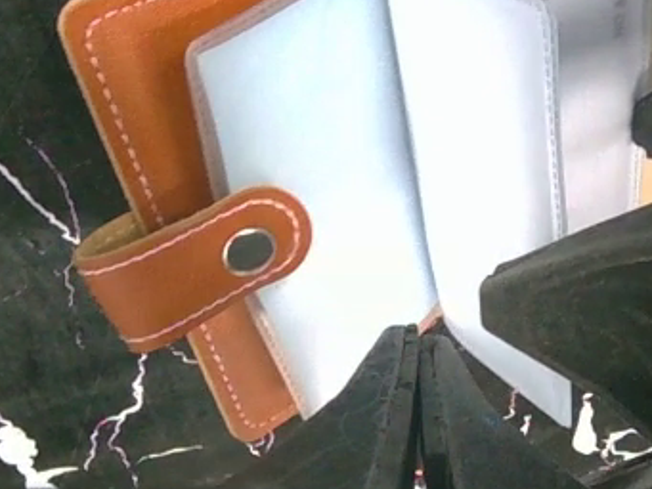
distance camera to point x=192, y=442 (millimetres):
228
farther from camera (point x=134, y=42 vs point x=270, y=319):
point x=270, y=319
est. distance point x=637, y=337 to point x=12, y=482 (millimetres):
164
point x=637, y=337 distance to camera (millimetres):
128
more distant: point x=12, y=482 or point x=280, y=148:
point x=12, y=482
